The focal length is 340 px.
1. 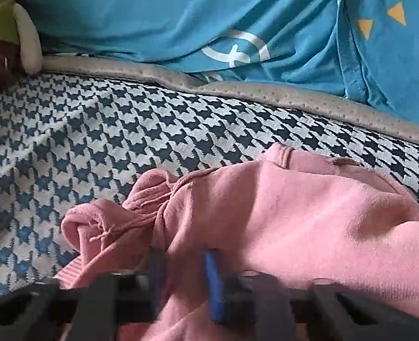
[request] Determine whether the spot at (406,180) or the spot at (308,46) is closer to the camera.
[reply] The spot at (406,180)
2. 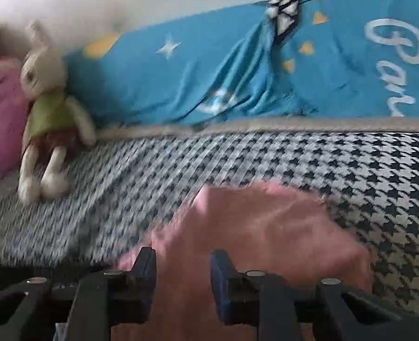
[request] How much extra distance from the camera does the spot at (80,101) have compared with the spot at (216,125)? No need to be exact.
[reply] 14 cm
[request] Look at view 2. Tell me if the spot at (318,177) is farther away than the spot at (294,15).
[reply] No
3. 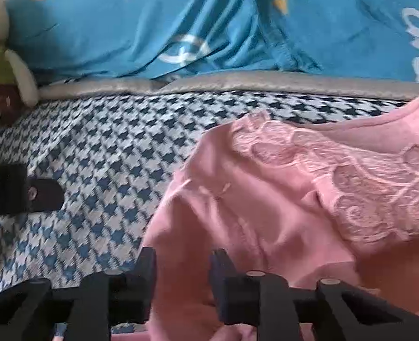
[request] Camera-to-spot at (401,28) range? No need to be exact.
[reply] 29 cm
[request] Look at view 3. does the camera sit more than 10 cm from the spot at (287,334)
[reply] No
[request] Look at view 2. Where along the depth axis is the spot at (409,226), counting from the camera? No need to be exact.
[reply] 28 cm
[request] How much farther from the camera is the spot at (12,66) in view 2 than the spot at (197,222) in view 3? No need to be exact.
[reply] 50 cm
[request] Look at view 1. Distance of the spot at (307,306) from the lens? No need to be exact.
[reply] 8 cm
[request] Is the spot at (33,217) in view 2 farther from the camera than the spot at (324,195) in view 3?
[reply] Yes
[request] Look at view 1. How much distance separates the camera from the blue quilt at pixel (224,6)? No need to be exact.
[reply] 33 cm
